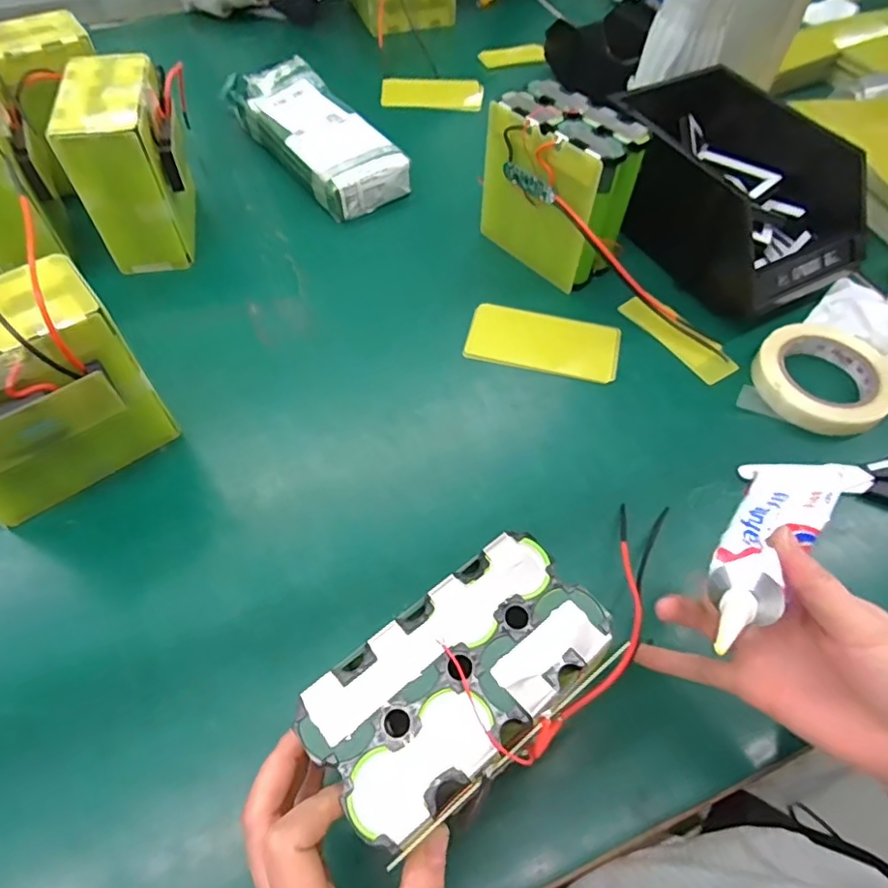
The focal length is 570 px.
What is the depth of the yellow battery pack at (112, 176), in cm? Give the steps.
Edges: (108, 54), (134, 274)
Real span ≈ 22.2 cm
Span in the image = √((134 − 108)² + (274 − 54)²) = 222 px
Distance = focal length × real span ÷ span in the image = 570 × 22.2 ÷ 222 = 57.0 cm
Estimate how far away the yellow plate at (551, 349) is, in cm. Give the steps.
Edges: (469, 327), (618, 357)
Real span ≈ 14.5 cm
Span in the image = √((618 − 469)² + (357 − 327)²) = 152 px
Distance = focal length × real span ÷ span in the image = 570 × 14.5 ÷ 152 = 54.4 cm
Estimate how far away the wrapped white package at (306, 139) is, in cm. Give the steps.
Edges: (252, 72), (387, 204)
Real span ≈ 22.9 cm
Span in the image = √((387 − 252)² + (204 − 72)²) = 189 px
Distance = focal length × real span ÷ span in the image = 570 × 22.9 ÷ 189 = 69.1 cm
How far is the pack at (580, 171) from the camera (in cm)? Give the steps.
Edges: (562, 87), (562, 291)
Real span ≈ 20.2 cm
Span in the image = 291 − 87 = 204 px
Distance = focal length × real span ÷ span in the image = 570 × 20.2 ÷ 204 = 56.4 cm
